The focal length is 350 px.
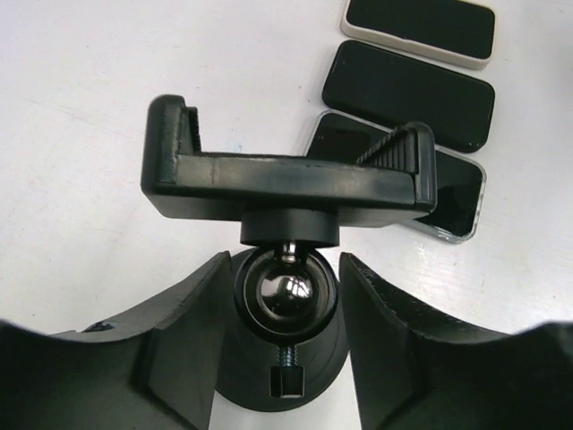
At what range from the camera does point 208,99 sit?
0.311 m

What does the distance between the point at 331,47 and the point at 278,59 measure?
0.178 feet

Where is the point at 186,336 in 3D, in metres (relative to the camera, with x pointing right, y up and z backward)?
(-0.024, -0.027, -0.082)

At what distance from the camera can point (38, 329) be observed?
0.795 ft

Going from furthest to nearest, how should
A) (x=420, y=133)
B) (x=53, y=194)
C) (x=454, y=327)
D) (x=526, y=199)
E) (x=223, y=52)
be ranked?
(x=223, y=52), (x=526, y=199), (x=53, y=194), (x=420, y=133), (x=454, y=327)

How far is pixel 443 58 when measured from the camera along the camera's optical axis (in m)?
0.340

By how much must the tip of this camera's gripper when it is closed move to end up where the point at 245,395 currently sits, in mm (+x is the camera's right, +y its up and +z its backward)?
(-27, -98, -81)

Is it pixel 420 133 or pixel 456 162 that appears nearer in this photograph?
pixel 420 133

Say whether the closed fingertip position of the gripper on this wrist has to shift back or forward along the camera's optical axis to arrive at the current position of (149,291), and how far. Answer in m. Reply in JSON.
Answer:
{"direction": "forward", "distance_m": 0.105}

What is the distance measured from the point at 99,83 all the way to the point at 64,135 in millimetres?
57

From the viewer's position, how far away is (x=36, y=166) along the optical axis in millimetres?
281

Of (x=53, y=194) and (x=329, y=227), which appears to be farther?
(x=53, y=194)

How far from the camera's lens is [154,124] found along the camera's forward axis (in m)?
0.085

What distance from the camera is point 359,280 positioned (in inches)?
4.24

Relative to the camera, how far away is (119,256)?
0.262 meters

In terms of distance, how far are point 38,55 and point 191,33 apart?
0.138 meters

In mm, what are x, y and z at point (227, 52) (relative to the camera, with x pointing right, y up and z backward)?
(-57, 159, -329)

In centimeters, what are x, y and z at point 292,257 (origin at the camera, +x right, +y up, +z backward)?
(0.1, -1.2, -11.3)

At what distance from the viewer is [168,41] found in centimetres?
33.0

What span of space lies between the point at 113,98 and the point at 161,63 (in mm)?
55

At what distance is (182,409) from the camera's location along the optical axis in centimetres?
8.0

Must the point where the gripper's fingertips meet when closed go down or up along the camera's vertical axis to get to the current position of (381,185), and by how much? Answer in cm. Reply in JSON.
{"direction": "up", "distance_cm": 2.6}

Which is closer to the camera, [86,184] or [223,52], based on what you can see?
[86,184]

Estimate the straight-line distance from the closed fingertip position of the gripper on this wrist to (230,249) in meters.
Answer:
0.126

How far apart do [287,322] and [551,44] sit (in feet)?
1.370

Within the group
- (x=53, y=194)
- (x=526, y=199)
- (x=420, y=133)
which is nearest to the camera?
(x=420, y=133)

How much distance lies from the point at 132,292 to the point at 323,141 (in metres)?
0.189
